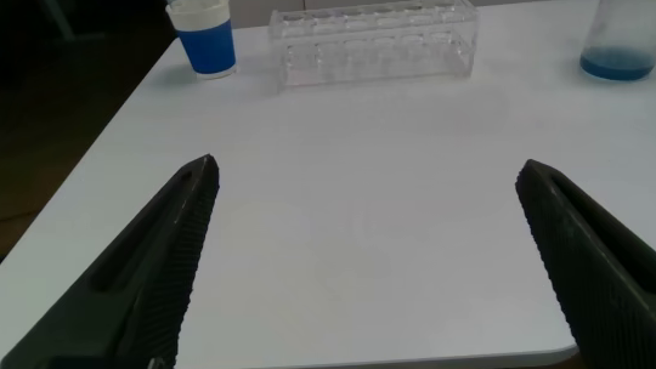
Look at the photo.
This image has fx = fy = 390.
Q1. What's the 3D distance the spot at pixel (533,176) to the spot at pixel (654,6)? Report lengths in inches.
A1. 16.4in

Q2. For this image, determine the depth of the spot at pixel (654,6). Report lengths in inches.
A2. 15.0in

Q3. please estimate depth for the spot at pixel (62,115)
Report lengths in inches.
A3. 84.1in

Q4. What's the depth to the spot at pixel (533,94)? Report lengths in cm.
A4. 43.0cm

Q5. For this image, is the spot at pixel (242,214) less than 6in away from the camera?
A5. no

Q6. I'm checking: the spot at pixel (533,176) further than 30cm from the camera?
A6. no

